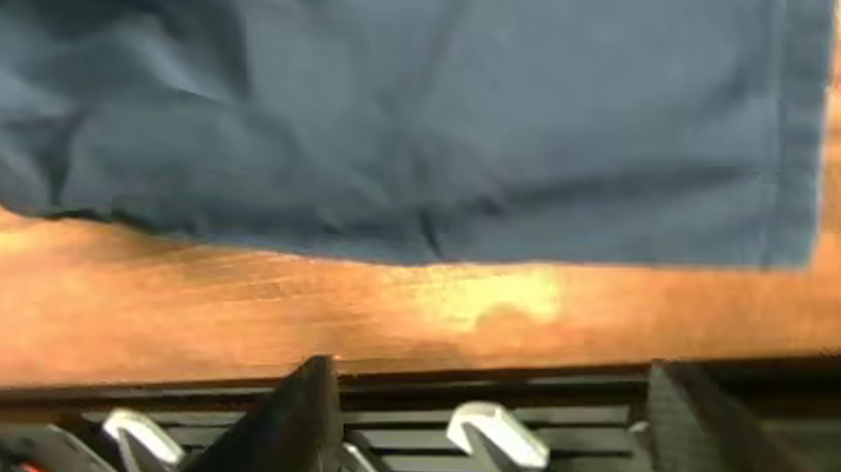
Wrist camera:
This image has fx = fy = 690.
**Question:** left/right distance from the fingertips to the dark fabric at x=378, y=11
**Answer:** Left: 0.04 meters

